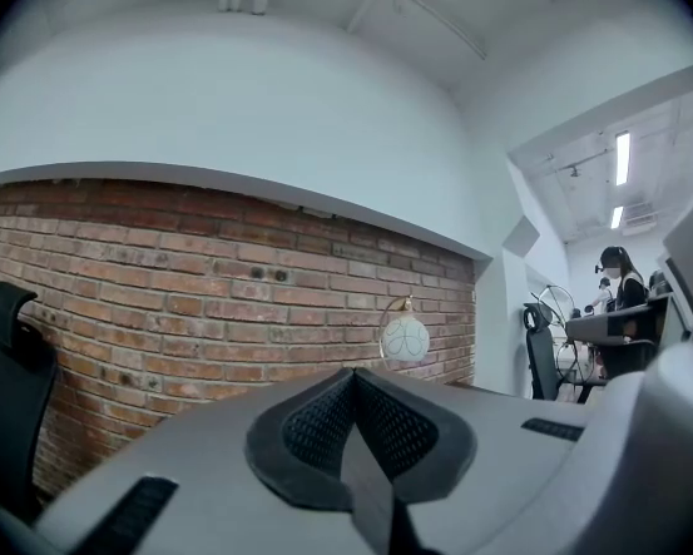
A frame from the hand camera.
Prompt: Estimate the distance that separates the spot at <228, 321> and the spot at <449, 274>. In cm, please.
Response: approximately 95.5 centimeters

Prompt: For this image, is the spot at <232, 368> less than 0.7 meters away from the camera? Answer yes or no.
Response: yes

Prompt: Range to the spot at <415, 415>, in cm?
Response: approximately 5.9 centimeters

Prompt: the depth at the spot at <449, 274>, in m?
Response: approximately 0.889 meters

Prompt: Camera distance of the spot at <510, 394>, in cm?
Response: approximately 74.5 centimeters

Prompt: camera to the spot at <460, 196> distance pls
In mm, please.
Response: approximately 830 millimeters

